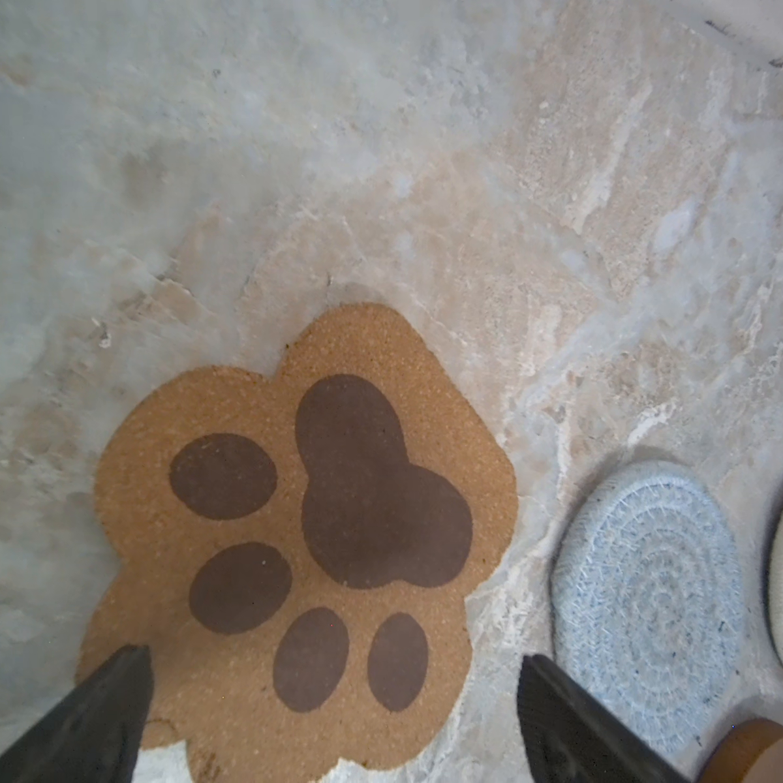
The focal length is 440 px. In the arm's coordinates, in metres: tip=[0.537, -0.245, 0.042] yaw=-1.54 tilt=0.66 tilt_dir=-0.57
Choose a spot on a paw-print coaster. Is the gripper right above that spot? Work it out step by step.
Paw-print coaster: pixel (307, 501)
Spot straight below the gripper: (309, 622)
Gap right in the image ≈ -0.001 m
Gap up in the image ≈ 0.029 m
Image right, in the arm's axes = (cos(yaw), sin(yaw)) = (cos(-1.54), sin(-1.54)) = (0.031, -1.000)
Image up, in the arm's axes = (-sin(yaw), cos(yaw)) = (1.000, 0.031)
Move = gap right × image right + gap up × image up = -0.001 × (0.031, -1.000) + 0.029 × (1.000, 0.031) = (0.029, 0.002) m
New position = tip + move = (0.537, -0.245) + (0.029, 0.002) = (0.566, -0.243) m
Distance to move = √(0.029² + 0.002²) = 0.029 m
Lined up (within 0.02 m)? 0.029 ≥ 0.02, so no
